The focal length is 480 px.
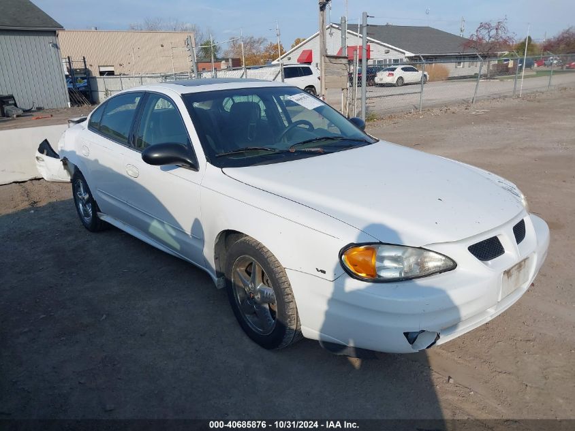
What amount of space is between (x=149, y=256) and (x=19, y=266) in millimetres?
1272

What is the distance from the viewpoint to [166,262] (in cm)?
471

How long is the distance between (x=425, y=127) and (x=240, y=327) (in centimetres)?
1125

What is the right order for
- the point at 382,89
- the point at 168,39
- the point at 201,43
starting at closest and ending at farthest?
the point at 382,89
the point at 168,39
the point at 201,43

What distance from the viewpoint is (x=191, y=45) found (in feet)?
50.7

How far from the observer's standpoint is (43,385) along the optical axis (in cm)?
298

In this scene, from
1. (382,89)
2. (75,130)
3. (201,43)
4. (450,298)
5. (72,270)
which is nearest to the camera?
(450,298)

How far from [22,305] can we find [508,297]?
12.2ft

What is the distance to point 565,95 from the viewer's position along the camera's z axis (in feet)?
71.3

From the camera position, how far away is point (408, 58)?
45821 millimetres

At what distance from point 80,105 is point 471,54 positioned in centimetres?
3509

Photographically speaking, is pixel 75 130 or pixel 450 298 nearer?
pixel 450 298

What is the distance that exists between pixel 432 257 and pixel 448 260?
0.09 m

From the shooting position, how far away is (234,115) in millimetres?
3832

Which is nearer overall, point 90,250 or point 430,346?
point 430,346

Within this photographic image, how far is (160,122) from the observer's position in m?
4.08

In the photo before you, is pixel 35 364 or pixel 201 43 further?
pixel 201 43

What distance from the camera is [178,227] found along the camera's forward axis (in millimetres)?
3812

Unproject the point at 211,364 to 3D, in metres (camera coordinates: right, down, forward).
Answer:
(-0.49, 0.97, 3.11)

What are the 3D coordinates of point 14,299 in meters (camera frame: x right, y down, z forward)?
(-2.33, 0.72, 4.08)

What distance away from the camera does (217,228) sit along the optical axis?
3.29m

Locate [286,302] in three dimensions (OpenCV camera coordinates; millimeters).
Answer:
(-6, 521, 2854)

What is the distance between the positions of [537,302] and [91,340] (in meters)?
3.35
